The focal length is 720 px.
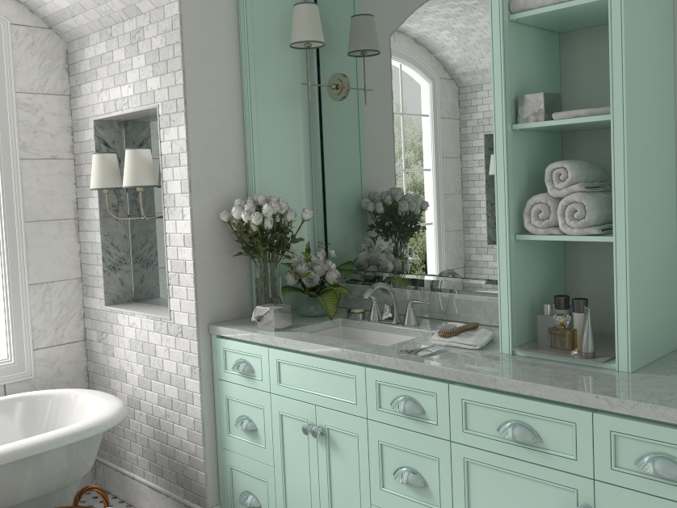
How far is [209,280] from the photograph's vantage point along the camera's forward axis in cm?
360

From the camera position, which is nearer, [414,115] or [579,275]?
[579,275]

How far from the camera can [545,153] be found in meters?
2.87

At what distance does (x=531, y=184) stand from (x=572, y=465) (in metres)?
1.07

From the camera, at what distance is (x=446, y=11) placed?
3.29m

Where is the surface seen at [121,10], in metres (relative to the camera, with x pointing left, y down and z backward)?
(1.14, -1.28, -3.70)

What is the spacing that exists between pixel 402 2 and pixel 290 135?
920 millimetres

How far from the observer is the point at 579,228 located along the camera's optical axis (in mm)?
2536

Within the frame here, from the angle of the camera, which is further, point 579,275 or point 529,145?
point 579,275

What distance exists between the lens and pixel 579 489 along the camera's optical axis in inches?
89.9

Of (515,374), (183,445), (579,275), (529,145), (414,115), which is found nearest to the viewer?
(515,374)

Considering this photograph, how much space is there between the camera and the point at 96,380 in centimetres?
437

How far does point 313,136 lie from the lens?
3.96m

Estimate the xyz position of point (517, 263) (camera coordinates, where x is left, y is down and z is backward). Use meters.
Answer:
(-0.68, 0.04, -2.74)

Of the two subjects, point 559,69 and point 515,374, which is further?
point 559,69

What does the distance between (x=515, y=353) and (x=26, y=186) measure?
2.94 meters

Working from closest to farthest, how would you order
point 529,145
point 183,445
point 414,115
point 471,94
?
point 529,145 → point 471,94 → point 414,115 → point 183,445

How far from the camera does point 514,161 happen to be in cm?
270

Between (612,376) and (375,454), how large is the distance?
0.99m

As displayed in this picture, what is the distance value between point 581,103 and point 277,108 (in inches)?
63.1

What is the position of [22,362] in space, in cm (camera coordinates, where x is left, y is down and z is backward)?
(183, 63, -414)

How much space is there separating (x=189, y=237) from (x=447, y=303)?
1.30 metres

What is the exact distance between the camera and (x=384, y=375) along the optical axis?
9.23ft
